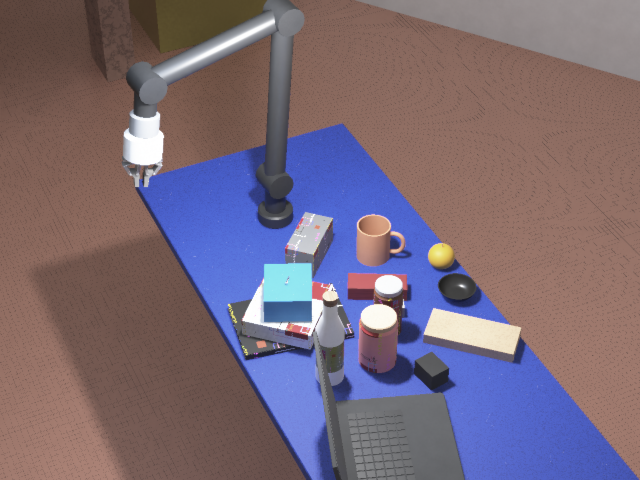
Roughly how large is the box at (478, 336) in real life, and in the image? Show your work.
Actual size: about 20.0 cm
Endpoints: (427, 325), (517, 345)
Size in pixels = sqrt((517 - 427)^2 + (345 - 325)^2) = 92 px
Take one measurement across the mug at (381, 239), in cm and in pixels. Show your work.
Actual size: about 11.2 cm
Endpoints: (381, 216), (381, 264)
Size in pixels = 264 - 216 = 48 px
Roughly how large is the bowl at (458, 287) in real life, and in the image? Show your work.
Actual size: about 8.3 cm
Endpoints: (438, 287), (475, 287)
Size in pixels = 475 - 438 = 37 px
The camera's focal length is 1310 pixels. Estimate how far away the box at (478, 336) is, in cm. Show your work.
Depth = focal length * actual size / size in pixels = 1310 * 20.0 / 92 = 284.8 cm
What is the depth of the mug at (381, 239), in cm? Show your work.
Depth = focal length * actual size / size in pixels = 1310 * 11.2 / 48 = 305.7 cm
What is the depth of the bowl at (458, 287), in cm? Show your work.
Depth = focal length * actual size / size in pixels = 1310 * 8.3 / 37 = 293.9 cm
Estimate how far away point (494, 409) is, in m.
2.69
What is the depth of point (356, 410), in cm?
267.7
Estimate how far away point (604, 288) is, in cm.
415.7
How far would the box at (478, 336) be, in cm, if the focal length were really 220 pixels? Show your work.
Depth = focal length * actual size / size in pixels = 220 * 20.0 / 92 = 47.8 cm
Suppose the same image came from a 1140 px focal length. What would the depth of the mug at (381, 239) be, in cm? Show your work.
Depth = focal length * actual size / size in pixels = 1140 * 11.2 / 48 = 266.0 cm
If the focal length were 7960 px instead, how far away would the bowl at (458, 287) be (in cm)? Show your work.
Depth = focal length * actual size / size in pixels = 7960 * 8.3 / 37 = 1785.6 cm
